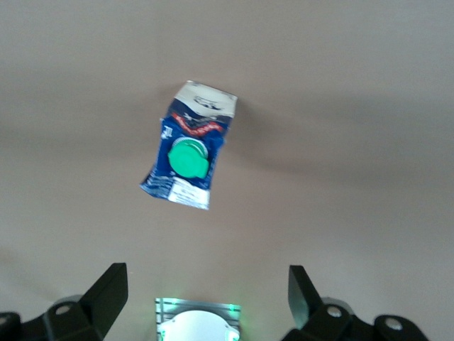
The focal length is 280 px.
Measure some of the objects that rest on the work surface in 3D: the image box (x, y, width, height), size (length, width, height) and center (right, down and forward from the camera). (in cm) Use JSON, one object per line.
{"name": "blue wipes packet", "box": [140, 81, 97, 129], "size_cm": [7.0, 6.8, 19.8], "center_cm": [-3.4, -4.7, 32.6]}

